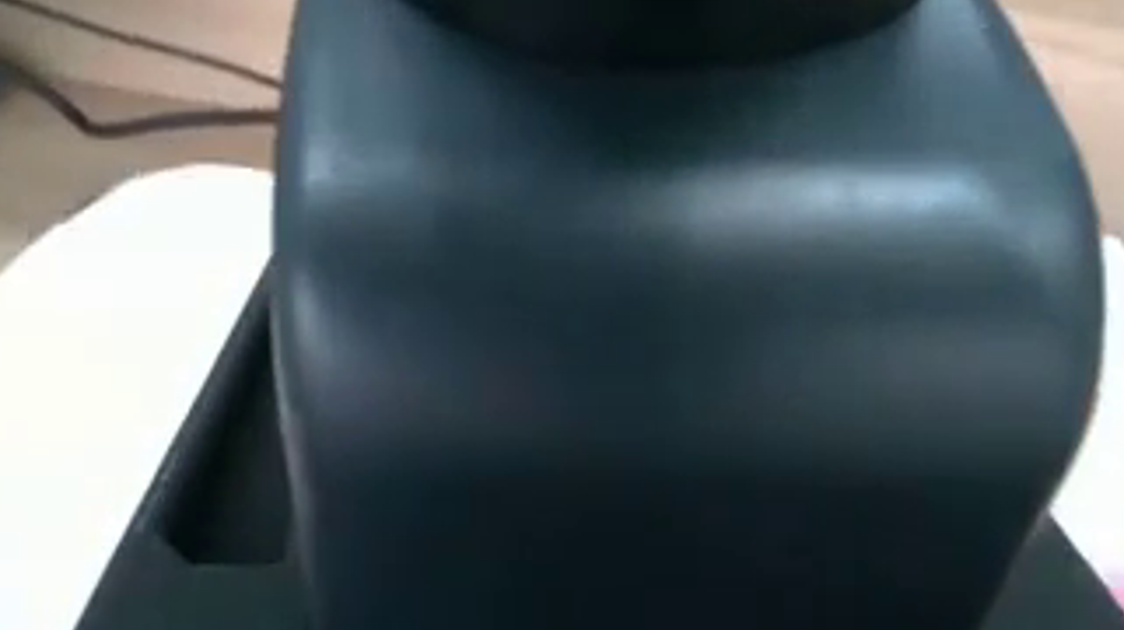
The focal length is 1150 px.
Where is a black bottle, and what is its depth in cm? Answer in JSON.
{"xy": [691, 299], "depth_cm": 5.0}
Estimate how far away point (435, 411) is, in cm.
5.0
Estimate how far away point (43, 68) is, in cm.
57.5
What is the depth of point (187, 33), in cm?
53.1
